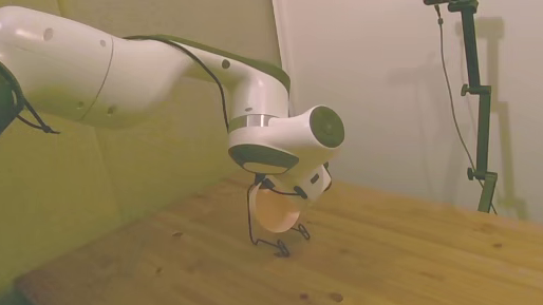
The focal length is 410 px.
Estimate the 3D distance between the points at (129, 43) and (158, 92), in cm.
6.5
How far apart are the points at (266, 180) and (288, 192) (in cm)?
7.1
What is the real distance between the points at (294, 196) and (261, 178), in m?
0.099
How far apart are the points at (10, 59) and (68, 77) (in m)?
0.050
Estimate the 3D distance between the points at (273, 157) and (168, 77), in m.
0.196
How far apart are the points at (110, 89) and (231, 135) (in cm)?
21.3
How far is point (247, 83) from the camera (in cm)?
64.9
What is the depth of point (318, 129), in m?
0.619
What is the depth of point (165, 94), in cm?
50.5
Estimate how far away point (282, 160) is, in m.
0.629
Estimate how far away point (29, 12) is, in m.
0.414
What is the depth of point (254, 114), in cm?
62.7
